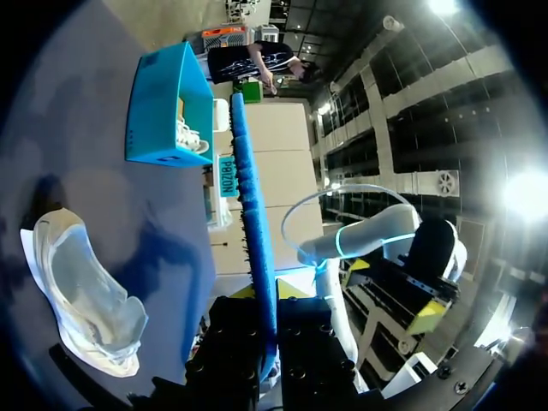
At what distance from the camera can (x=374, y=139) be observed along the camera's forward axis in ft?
15.140

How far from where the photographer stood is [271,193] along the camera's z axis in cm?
236.6

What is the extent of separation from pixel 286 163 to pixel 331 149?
4994mm

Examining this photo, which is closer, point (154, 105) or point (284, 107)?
point (154, 105)

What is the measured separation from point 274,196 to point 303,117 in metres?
1.307

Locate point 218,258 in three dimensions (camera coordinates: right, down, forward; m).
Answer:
(-0.669, 0.604, 2.137)

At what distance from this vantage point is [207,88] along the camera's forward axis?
0.542 meters

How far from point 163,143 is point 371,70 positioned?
242.96 inches

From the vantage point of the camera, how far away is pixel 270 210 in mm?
2331

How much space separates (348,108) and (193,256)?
21.721ft

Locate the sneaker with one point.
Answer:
(81, 299)

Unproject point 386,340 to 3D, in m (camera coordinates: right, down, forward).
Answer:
(3.685, 4.215, 3.803)

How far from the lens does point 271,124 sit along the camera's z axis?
2.420 metres

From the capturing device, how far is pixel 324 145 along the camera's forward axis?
6984 mm

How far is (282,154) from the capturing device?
95.82 inches

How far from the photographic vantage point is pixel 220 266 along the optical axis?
2.146 metres

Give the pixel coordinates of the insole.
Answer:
[255,215]

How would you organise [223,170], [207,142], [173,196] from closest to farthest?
[173,196] < [207,142] < [223,170]

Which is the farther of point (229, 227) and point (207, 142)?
point (229, 227)
